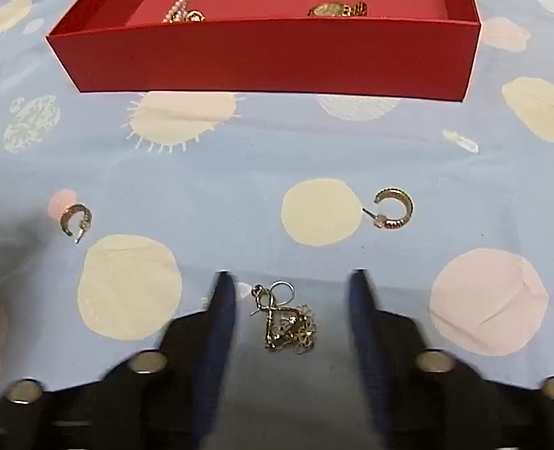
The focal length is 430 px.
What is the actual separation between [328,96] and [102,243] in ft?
0.45

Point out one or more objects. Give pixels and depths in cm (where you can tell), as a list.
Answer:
- smaller hoop (77, 220)
- chunky gold hoop (392, 207)
- small tangled gold pendant (286, 320): 16.0 cm

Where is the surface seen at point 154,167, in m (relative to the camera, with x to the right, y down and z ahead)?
(-0.063, -0.028, 0.208)

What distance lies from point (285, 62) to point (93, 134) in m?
0.12

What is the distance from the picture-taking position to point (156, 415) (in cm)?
7.1

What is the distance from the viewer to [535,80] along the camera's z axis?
196mm

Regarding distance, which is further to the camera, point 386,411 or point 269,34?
point 269,34

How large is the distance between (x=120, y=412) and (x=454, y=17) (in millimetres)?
247

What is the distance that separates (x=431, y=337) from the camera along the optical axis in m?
0.15

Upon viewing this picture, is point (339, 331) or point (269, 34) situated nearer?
point (339, 331)

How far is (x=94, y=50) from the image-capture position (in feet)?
0.70

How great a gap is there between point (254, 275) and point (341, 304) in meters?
0.04

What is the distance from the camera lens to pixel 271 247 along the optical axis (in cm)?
17.6

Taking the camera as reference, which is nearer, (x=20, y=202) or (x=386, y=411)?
(x=386, y=411)

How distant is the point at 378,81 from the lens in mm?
198

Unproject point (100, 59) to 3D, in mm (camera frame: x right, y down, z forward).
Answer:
(-105, -94, 220)

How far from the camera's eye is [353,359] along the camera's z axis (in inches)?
5.86

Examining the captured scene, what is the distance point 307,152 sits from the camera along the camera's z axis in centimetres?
19.7
